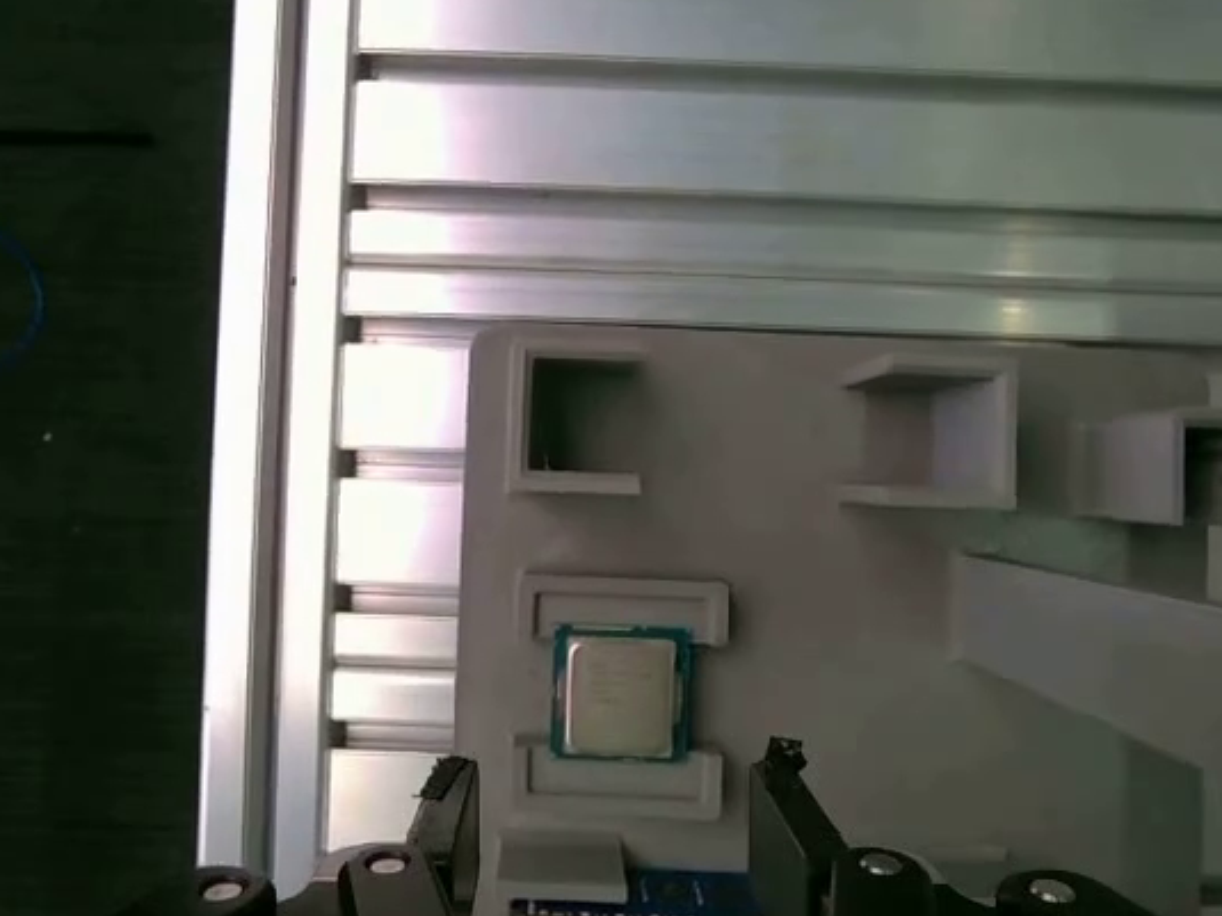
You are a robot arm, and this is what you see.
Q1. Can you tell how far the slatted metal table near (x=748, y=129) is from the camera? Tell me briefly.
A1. Somewhere near 27.2 cm.

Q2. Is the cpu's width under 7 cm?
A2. Yes.

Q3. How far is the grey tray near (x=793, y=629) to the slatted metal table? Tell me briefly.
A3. approx 14.9 cm

